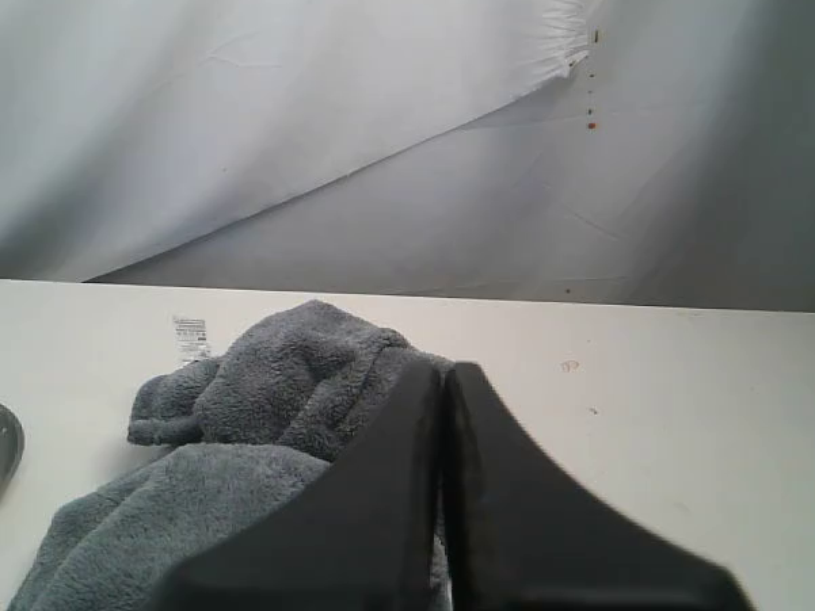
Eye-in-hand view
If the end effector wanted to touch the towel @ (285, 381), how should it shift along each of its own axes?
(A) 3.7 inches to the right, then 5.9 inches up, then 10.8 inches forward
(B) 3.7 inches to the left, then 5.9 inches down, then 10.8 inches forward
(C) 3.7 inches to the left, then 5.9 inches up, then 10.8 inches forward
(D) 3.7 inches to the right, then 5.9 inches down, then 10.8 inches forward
(B) 3.7 inches to the left, then 5.9 inches down, then 10.8 inches forward
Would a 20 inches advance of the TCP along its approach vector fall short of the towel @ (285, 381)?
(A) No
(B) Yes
(A) No
